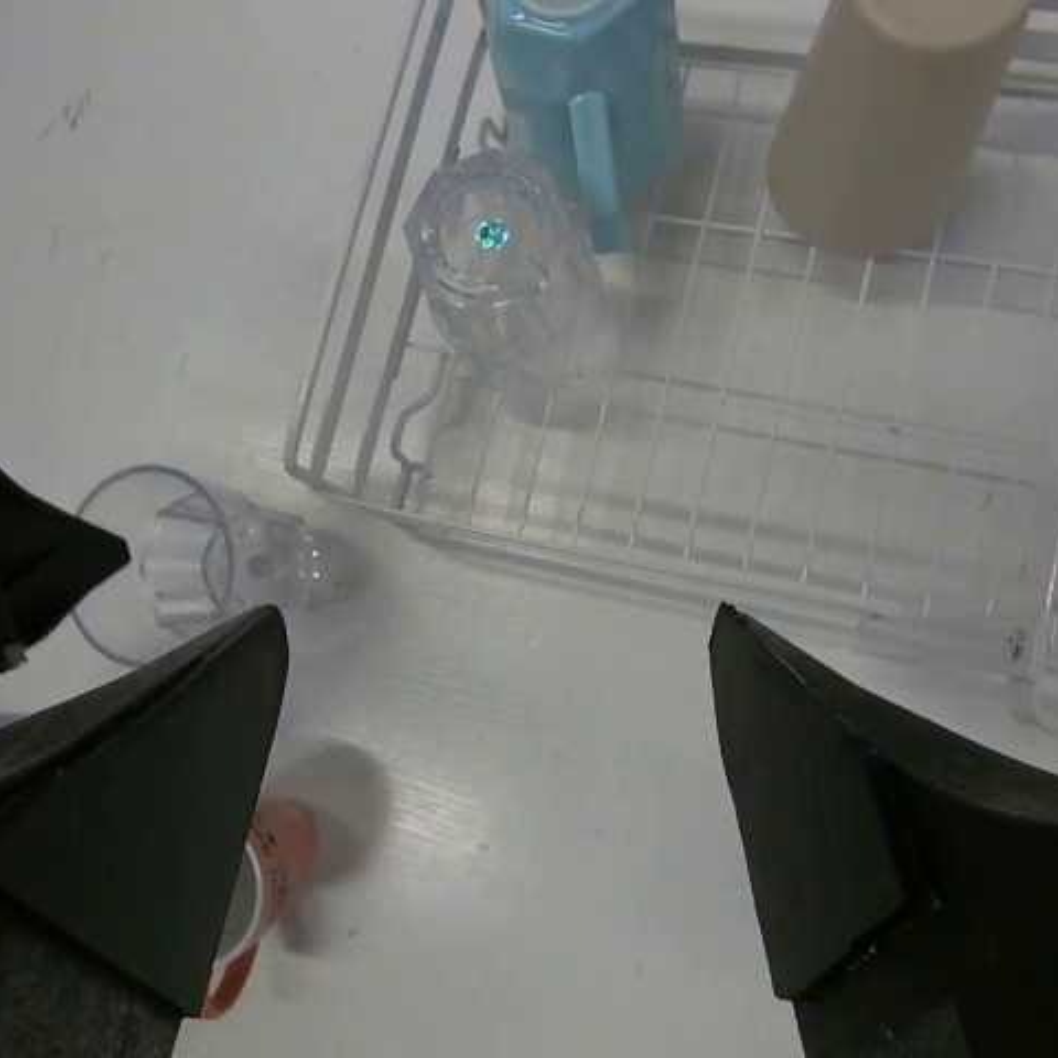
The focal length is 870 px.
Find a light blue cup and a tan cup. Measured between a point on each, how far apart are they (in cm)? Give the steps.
Light blue cup: at (587, 67), depth ≈ 32.6 cm
Tan cup: at (900, 78), depth ≈ 29.3 cm
Gap across the image ≈ 10.7 cm
Depth gap = 32.6 - 29.3 = 3.3 cm
Straight-line distance = sqrt(gap across the image^2 + depth gap^2) = sqrt(10.7^2 + 3.3^2) = 11.2 cm
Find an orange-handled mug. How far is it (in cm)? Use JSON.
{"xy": [278, 854], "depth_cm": 38.8}
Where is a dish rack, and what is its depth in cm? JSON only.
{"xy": [935, 457], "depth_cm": 42.6}
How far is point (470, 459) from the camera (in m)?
0.47
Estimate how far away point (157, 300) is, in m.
0.51
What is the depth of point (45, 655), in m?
0.49
